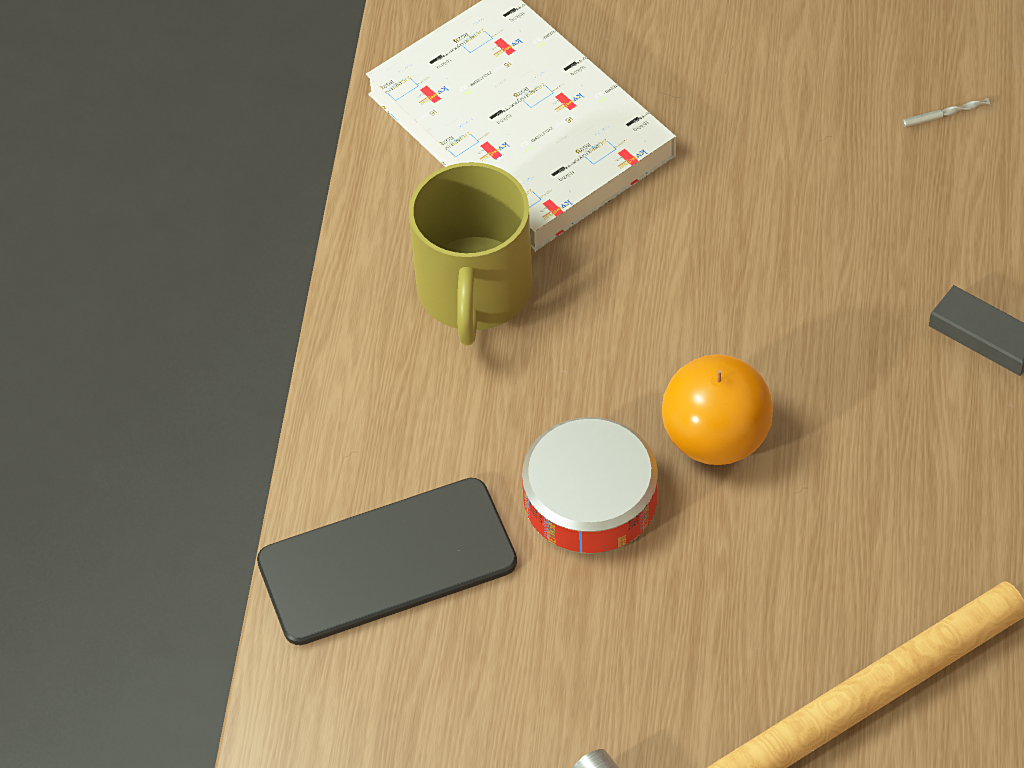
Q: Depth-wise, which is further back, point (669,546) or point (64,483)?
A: point (64,483)
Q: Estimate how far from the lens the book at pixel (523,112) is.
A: 190 centimeters
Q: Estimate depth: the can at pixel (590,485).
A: 171 centimeters
